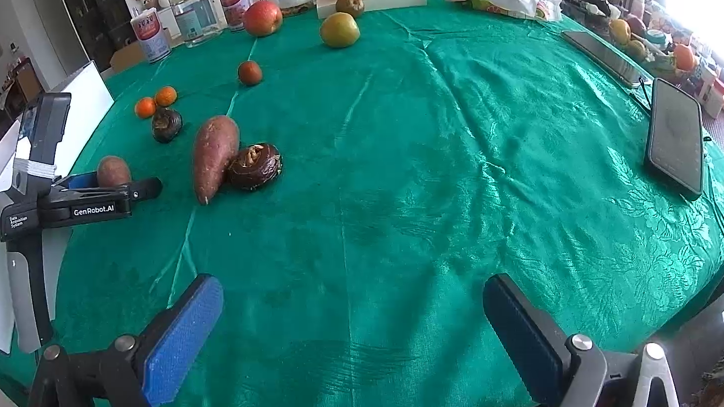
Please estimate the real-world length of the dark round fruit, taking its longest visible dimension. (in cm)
4.9cm

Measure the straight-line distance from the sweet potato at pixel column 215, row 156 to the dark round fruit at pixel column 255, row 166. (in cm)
3.7cm

